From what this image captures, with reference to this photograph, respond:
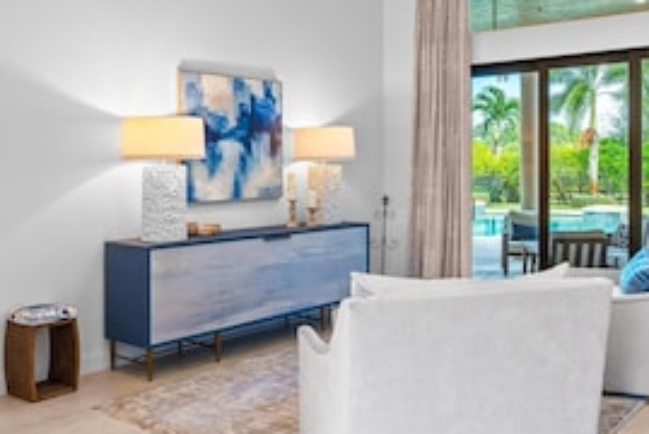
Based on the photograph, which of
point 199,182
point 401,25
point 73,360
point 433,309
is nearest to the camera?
point 433,309

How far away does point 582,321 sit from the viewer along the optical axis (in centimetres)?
251

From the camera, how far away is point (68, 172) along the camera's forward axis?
4553mm

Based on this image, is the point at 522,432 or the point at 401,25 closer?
the point at 522,432

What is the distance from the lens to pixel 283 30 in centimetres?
568

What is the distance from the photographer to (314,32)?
5.90m

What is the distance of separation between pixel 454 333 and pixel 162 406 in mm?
2126

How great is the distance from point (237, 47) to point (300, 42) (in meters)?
0.62

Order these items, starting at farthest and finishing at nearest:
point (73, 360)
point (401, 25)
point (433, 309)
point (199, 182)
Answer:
point (401, 25) → point (199, 182) → point (73, 360) → point (433, 309)

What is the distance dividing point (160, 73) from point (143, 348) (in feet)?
5.85

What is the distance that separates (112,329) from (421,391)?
2.73 metres

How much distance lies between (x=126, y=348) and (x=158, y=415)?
1.14 m

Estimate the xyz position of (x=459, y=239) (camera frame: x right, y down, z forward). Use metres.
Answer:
(1.16, 0.19, 5.93)

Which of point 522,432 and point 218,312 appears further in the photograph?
point 218,312

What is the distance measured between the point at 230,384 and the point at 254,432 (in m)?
0.80

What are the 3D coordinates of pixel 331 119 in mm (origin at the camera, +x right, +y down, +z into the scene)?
(93, -841, 6072)

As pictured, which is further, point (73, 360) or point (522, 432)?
point (73, 360)

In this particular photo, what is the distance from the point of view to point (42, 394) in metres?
4.26

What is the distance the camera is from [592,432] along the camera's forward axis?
266cm

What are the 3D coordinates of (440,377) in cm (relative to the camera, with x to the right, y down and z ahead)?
(41, 54, 245)

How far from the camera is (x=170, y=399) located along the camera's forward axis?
13.5 feet

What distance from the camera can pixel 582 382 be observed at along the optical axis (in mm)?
2579

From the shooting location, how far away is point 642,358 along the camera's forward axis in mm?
3610
